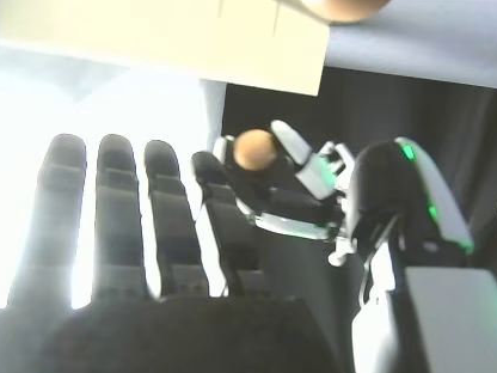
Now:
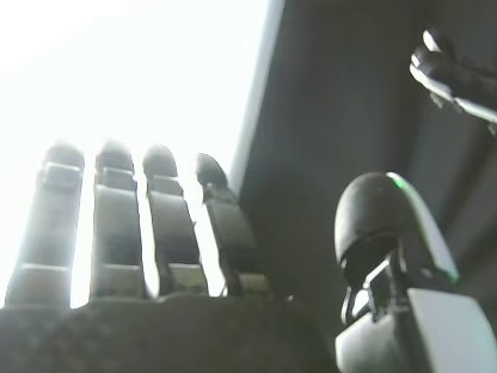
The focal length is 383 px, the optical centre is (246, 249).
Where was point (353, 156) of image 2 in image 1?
[299, 264]
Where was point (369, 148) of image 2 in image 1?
[312, 257]
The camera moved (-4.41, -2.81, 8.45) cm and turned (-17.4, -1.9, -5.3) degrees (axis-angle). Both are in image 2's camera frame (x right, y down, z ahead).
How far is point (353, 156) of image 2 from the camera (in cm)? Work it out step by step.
In image 1: (299, 264)
Lens distortion: small
Corrected for the turn = (299, 264) rotated by (17.4, 1.9, 5.3) degrees = (318, 151)
Shift in x = 318 - 353 = -35 px
Pixels from centre = 318 - 246 = 72 px
Depth = (focal length · move right - pixels from centre · move ahead) / shift = (383 · (-4.41) - 72 · 8.45) / (-35) = (-1689.03 - 608.4) / (-35) = -2297.43 / (-35) = 65.6 cm
